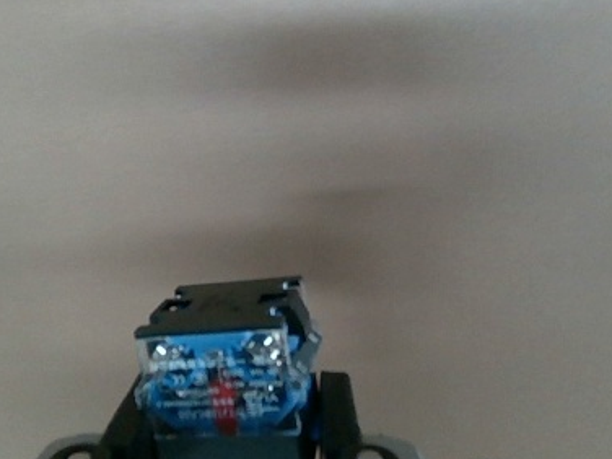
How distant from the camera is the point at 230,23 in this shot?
258mm

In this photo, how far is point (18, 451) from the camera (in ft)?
1.11

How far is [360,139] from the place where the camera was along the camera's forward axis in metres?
0.27

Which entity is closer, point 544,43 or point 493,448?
point 544,43

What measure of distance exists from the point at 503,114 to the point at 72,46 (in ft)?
0.61

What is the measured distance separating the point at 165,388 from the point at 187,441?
13mm

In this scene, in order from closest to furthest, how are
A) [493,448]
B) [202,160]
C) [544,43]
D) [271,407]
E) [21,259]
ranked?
[271,407]
[544,43]
[202,160]
[21,259]
[493,448]

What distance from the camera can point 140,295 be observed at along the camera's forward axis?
0.30m

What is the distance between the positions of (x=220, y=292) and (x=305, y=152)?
4.86 inches

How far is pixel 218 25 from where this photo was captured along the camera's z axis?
0.26 metres

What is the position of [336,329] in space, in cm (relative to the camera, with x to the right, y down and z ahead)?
(1.4, 4.7, 30.3)

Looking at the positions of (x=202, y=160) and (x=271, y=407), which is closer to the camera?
(x=271, y=407)

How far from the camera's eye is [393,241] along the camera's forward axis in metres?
0.29

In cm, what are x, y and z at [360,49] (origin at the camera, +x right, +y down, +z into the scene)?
(2.3, -7.5, 26.0)

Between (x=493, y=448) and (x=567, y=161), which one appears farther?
(x=493, y=448)

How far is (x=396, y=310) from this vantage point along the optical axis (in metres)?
0.30

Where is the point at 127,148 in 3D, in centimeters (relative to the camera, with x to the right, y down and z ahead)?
(-8.0, -3.6, 27.8)

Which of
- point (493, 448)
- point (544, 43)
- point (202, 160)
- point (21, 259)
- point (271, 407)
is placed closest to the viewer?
point (271, 407)

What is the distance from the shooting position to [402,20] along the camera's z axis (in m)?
0.26

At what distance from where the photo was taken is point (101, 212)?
290mm

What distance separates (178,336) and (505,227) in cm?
18.7

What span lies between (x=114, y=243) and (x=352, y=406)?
0.603ft
